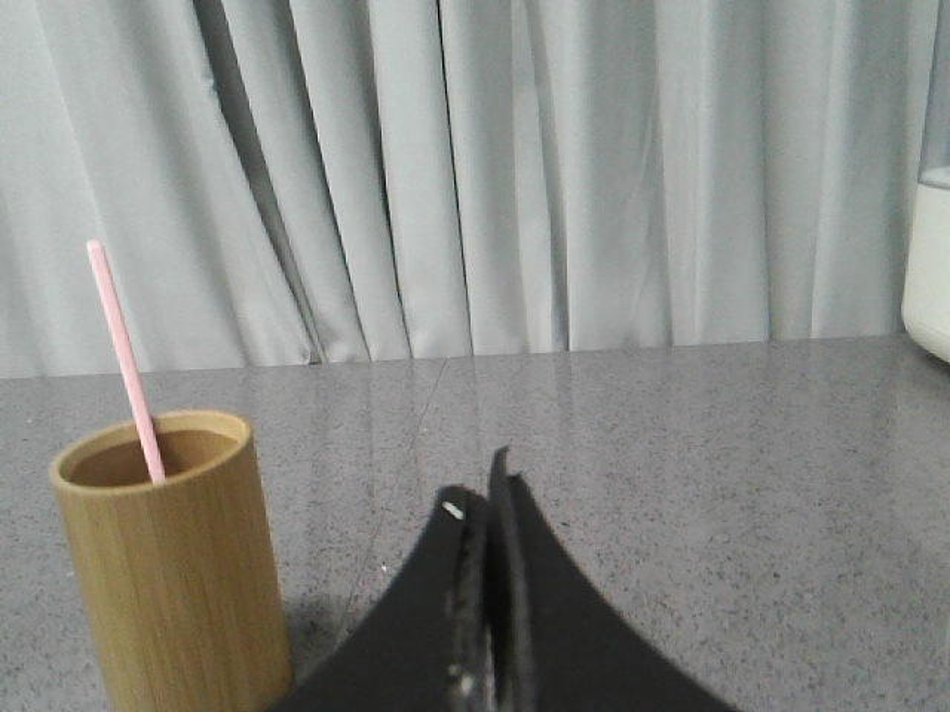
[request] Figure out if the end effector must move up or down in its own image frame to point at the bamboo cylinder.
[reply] down
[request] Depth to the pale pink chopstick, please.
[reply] 0.349 m
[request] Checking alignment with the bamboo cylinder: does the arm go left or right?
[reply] left
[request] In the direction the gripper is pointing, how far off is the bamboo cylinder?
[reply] 0.145 m
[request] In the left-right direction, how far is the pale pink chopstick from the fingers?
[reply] 0.182 m left
